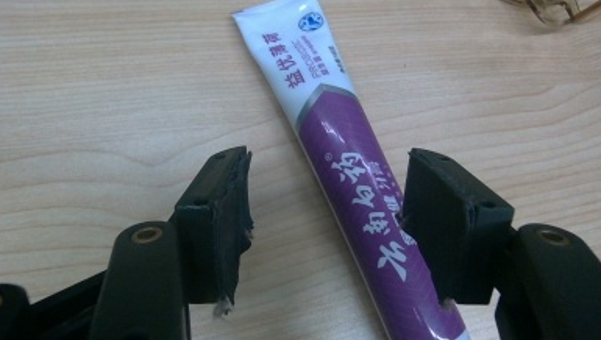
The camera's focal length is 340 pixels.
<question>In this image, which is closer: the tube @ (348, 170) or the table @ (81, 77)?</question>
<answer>The tube</answer>
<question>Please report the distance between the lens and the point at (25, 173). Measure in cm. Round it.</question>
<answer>About 15 cm</answer>
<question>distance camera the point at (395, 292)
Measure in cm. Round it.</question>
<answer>About 13 cm</answer>
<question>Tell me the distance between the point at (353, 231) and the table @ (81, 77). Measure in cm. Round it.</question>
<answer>About 15 cm</answer>
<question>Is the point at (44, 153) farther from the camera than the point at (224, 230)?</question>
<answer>Yes</answer>
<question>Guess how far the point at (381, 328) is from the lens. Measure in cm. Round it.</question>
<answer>About 15 cm</answer>
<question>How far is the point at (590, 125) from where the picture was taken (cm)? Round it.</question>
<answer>About 19 cm</answer>
